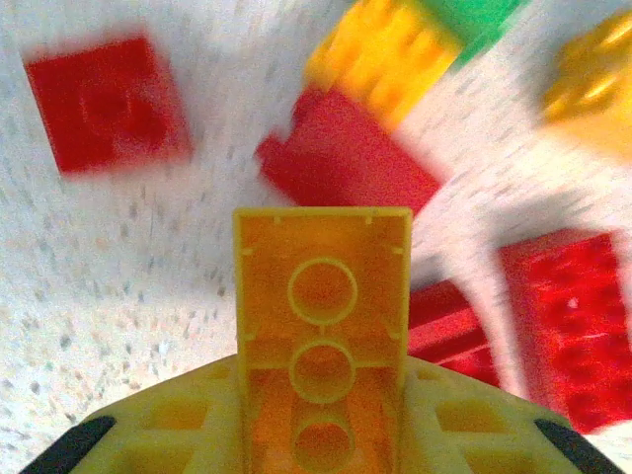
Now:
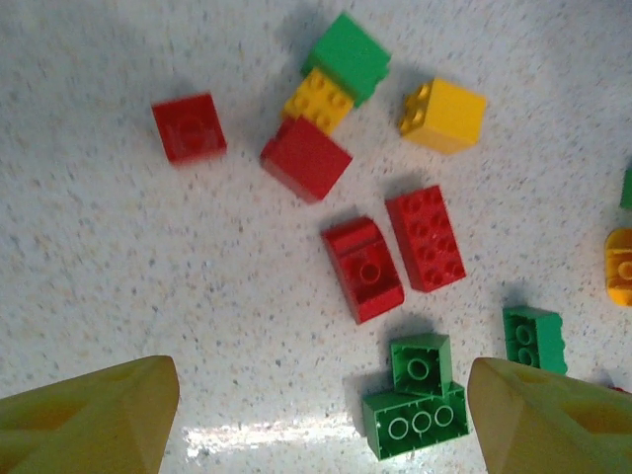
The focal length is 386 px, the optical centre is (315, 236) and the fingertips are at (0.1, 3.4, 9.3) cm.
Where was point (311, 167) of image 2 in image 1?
[352, 197]
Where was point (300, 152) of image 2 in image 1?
[331, 166]
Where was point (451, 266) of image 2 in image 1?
[623, 392]
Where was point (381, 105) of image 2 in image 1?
[512, 56]
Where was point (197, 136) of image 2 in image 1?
[124, 124]
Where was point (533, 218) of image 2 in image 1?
out of view
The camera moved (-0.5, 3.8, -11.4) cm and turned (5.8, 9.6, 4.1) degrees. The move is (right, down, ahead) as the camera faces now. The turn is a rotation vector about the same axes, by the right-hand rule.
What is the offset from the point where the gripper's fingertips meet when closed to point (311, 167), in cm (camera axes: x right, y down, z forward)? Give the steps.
In image 1: (352, 197)
Lens distortion: small
Without the rotation = (352, 197) rotated by (-5.8, -9.6, -4.1) degrees = (286, 236)
Shift in y = 236 - 167 = 69 px
Pixels from centre = 236 - 236 = 0 px
Depth = (focal length · move down - pixels from centre · move ahead) / shift = (386 · 3.8 - 0 · (-11.4)) / 69 = (1466.8 - 0) / 69 = 1466.8 / 69 = 21.3 cm
Right of the camera = (x - centre x) · depth / focal length = (311 - 315) · 21.3 / 386 = -0.2 cm
Down from the camera = (y - centre y) · depth / focal length = (167 - 236) · 21.3 / 386 = -3.8 cm
From the fingertips = (right, down, depth) - fingertips = (-0.2, -3.8, 21.3) - (0.1, 3.4, 9.3) = (-0.3, -7.2, 12.0) cm
Would the fingertips close on that exact spot? no
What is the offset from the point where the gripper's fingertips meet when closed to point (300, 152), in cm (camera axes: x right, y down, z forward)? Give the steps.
In image 1: (331, 166)
Lens distortion: small
Without the rotation = (331, 166) rotated by (-5.8, -9.6, -4.1) degrees = (263, 207)
Shift in y = 207 - 152 = 55 px
Pixels from centre = 207 - 236 = -29 px
Depth = (focal length · move down - pixels from centre · move ahead) / shift = (386 · 3.8 - (-29) · (-11.4)) / 55 = (1466.8 - 330.6) / 55 = 1136.2 / 55 = 20.7 cm
Right of the camera = (x - centre x) · depth / focal length = (300 - 315) · 20.7 / 386 = -0.8 cm
Down from the camera = (y - centre y) · depth / focal length = (152 - 236) · 20.7 / 386 = -4.5 cm
From the fingertips = (right, down, depth) - fingertips = (-0.8, -4.5, 20.7) - (0.1, 3.4, 9.3) = (-0.9, -7.9, 11.4) cm
Would the fingertips close on that exact spot? no
